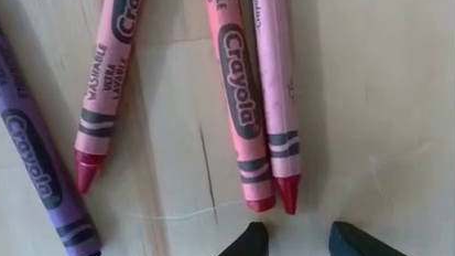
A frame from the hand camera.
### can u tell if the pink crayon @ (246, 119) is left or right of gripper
left

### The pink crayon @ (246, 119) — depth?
9.4 cm

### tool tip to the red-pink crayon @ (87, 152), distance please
6.8 cm

